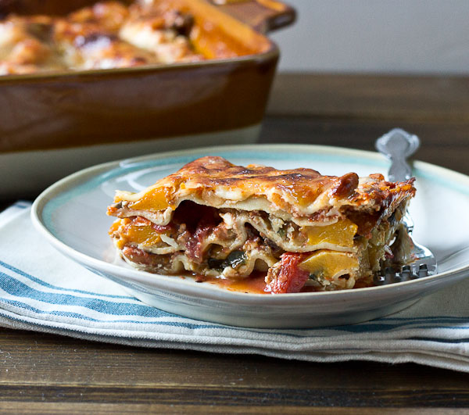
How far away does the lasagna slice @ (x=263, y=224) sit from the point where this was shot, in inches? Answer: 17.1 in
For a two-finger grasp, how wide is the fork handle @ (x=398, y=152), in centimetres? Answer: 1.9 cm
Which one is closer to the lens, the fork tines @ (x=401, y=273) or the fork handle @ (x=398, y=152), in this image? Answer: the fork tines
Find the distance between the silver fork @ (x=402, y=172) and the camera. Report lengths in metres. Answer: 0.519 m
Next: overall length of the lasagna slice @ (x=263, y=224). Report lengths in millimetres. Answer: 120 mm
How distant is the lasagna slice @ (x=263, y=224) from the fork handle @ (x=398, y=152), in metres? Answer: 0.130 m
